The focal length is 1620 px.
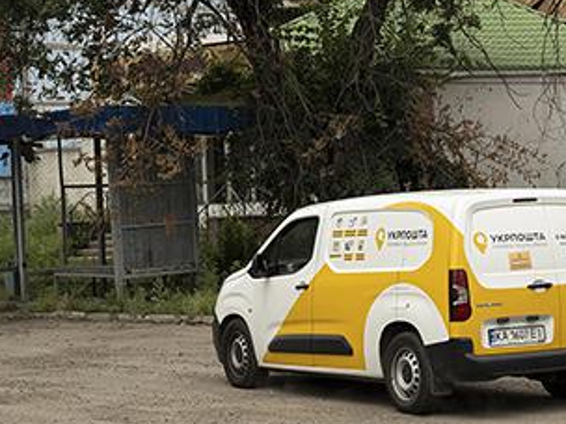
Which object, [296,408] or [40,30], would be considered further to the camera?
[40,30]

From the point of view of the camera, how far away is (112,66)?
25.4m

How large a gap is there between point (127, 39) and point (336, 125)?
12.0 ft

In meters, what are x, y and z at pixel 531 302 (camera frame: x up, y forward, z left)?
(-0.74, 13.20, -2.04)

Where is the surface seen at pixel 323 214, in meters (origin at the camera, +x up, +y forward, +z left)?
(-0.03, 14.77, -0.37)

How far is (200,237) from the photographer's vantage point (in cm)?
2751

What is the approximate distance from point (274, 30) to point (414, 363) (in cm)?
1411

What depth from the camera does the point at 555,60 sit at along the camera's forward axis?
108ft

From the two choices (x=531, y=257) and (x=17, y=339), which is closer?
(x=531, y=257)

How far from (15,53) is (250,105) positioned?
422 centimetres

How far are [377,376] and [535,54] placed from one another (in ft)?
71.7

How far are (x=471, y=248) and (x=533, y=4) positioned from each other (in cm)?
3303

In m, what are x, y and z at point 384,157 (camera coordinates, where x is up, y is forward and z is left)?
(0.93, 27.30, -1.72)

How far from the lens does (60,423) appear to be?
1395cm

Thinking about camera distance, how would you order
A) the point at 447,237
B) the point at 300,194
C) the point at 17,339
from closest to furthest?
the point at 447,237 → the point at 17,339 → the point at 300,194

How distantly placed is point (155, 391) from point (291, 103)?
38.7 feet

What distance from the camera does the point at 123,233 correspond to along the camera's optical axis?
85.5 ft

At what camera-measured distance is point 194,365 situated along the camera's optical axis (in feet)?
59.7

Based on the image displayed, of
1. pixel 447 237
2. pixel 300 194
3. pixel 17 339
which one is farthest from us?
pixel 300 194

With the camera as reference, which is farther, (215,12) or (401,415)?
(215,12)

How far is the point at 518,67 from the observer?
34206 millimetres

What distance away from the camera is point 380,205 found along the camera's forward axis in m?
14.0

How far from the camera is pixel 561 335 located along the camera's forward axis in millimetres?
13312
